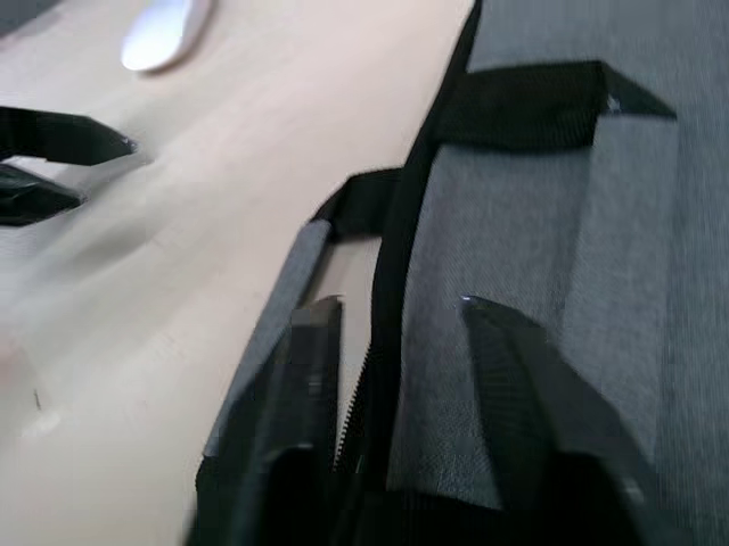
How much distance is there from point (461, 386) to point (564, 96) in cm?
8.8

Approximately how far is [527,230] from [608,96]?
0.042 meters

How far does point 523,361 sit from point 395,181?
0.101m

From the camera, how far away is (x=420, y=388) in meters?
0.103

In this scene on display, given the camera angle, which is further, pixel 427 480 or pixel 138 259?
pixel 138 259

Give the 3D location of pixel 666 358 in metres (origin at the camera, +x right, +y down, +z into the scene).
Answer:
(0.065, 0.019, 0.094)

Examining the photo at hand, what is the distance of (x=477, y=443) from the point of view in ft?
0.304

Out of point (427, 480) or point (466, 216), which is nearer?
point (427, 480)

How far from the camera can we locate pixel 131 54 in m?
0.314

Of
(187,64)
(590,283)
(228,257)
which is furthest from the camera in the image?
(187,64)

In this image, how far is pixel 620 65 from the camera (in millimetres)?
137

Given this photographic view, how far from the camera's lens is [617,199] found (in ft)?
0.340

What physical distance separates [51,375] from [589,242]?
19.5cm

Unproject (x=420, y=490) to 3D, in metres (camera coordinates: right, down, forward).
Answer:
(0.012, 0.046, 0.093)

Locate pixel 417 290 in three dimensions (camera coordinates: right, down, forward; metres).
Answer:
(0.014, 0.005, 0.117)

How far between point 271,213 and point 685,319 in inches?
5.84

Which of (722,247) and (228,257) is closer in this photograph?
(722,247)

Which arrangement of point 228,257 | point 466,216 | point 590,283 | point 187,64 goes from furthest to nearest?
point 187,64
point 228,257
point 466,216
point 590,283

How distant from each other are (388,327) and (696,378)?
0.067 metres

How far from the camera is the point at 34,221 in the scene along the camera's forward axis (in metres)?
0.209

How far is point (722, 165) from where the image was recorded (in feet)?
0.350

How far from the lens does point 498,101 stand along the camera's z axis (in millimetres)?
137

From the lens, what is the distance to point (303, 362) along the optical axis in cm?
7.3
